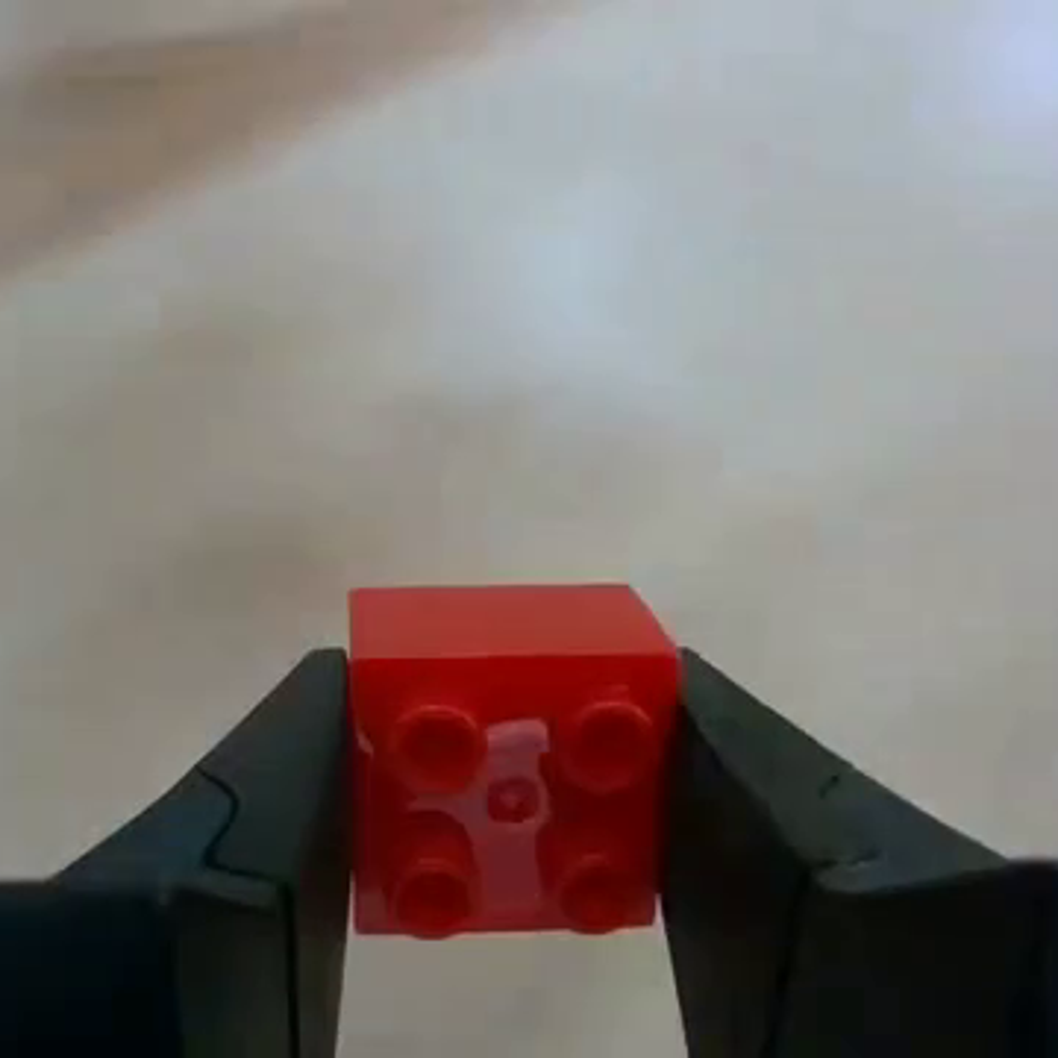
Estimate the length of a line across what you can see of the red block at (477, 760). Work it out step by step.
Physical size ≈ 2.8 cm
Opposite edges: (357, 763), (666, 757)
Apparent size = √((666 - 357)² + (763 - 757)²) = 309 px
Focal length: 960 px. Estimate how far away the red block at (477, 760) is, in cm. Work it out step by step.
Distance = focal length · physical size / apparent size = 960 · 2.8 / 309 = 8.7 cm
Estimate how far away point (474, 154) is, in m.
0.139
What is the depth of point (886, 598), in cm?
17.3
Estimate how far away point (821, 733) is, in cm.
17.7
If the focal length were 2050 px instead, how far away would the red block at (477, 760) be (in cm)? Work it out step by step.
Distance = focal length · physical size / apparent size = 2050 · 2.8 / 309 = 18.6 cm
